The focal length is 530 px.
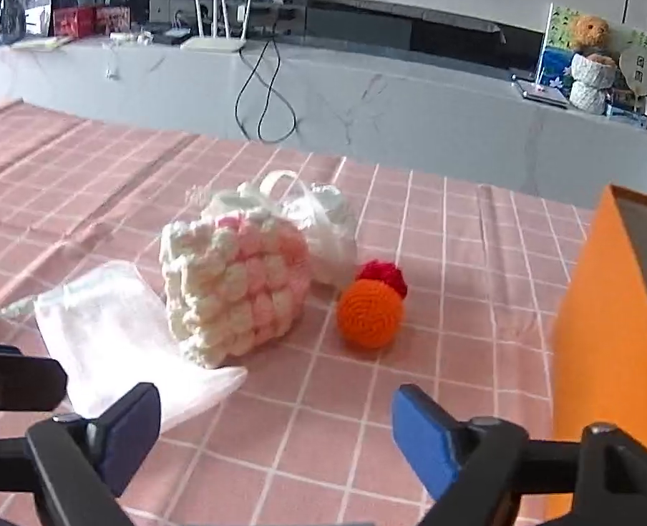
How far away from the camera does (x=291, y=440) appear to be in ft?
0.887

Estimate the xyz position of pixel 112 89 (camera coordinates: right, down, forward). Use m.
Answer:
(-0.708, -0.593, 1.650)

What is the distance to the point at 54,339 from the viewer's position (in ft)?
0.995

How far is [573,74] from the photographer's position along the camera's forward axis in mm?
1451

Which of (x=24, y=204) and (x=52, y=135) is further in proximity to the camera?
(x=52, y=135)

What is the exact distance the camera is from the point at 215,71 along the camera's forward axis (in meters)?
1.557

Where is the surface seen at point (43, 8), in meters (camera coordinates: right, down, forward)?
(-1.100, -1.029, 1.756)

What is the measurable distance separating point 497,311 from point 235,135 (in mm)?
1407

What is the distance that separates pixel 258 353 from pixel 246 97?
1391 millimetres

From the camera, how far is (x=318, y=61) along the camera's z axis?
59.35 inches

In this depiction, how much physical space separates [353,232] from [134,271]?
0.161m

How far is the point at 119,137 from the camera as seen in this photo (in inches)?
23.88

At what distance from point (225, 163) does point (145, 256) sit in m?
0.192

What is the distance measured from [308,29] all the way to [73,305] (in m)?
1.577

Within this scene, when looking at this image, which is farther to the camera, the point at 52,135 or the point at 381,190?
the point at 52,135

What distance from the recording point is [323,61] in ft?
4.963

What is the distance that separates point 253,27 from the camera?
165.9cm

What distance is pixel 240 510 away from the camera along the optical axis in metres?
0.230

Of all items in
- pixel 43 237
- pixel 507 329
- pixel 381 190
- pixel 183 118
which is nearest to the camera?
pixel 507 329

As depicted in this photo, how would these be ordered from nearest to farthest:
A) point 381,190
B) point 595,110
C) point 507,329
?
point 507,329 < point 381,190 < point 595,110

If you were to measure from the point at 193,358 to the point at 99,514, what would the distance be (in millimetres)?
245

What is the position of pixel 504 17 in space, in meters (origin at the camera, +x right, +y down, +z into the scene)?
(0.587, -0.775, 1.513)

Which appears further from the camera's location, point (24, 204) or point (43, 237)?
point (24, 204)
